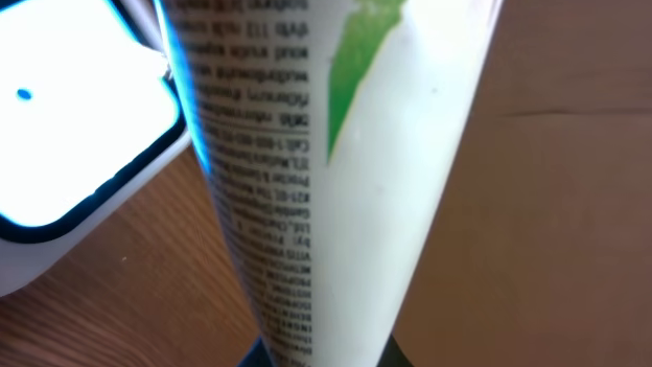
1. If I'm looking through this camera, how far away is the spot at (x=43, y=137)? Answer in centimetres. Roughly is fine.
12
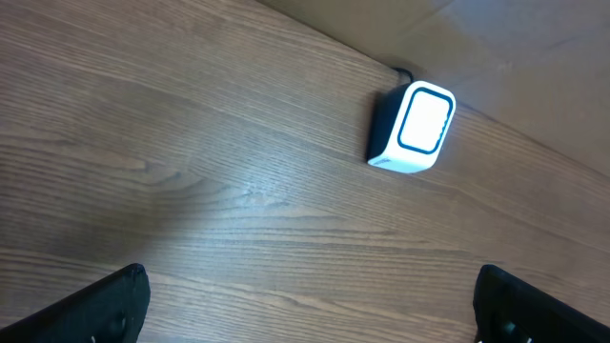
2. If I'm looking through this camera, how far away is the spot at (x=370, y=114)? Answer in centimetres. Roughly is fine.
49
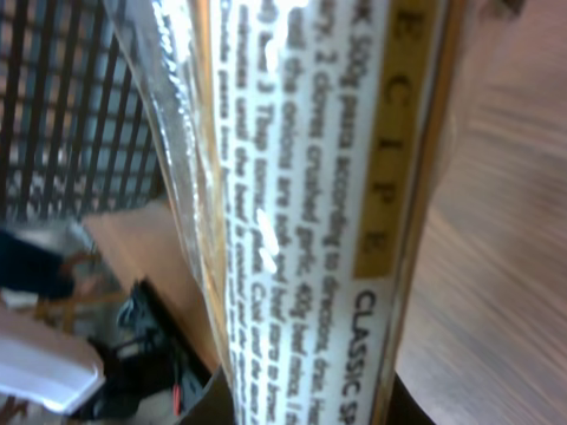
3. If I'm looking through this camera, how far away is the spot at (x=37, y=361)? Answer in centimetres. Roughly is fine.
39
